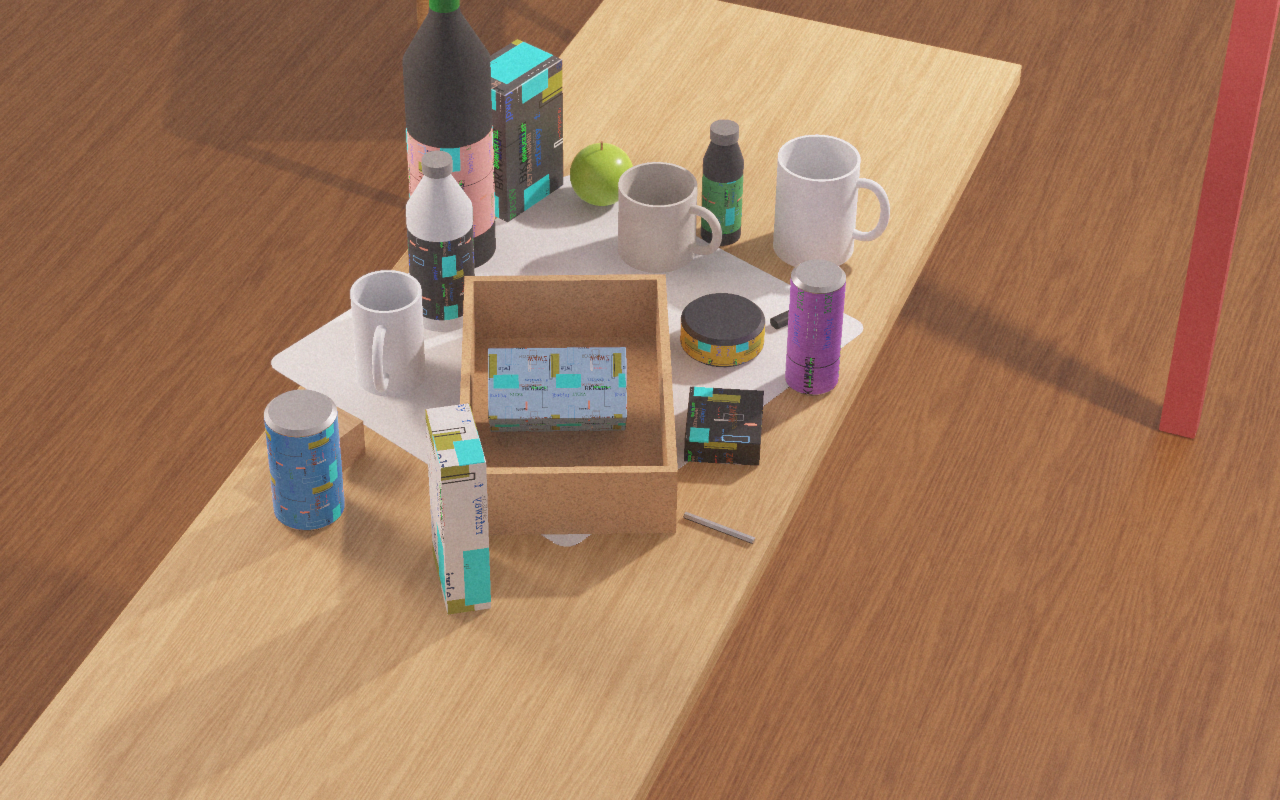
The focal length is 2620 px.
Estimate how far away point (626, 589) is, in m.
2.373
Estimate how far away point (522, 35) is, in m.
4.821
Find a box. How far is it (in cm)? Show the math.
Position in the image: (724, 426)
Edge pixels: (686, 423), (761, 428)
Span in the image = √((761 - 686)² + (428 - 423)²) = 75 px
True span ≈ 7.2 cm
Distance = focal length × true span / span in the image = 2620 × 7.2 / 75 = 251.5 cm
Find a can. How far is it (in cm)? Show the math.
Position in the image: (722, 330)
Edge pixels: (680, 330), (764, 330)
Span in the image = 764 - 680 = 84 px
True span ≈ 8.4 cm
Distance = focal length × true span / span in the image = 2620 × 8.4 / 84 = 262.0 cm
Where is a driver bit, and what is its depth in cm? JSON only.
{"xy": [719, 527], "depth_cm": 243.1}
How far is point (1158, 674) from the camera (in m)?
3.571
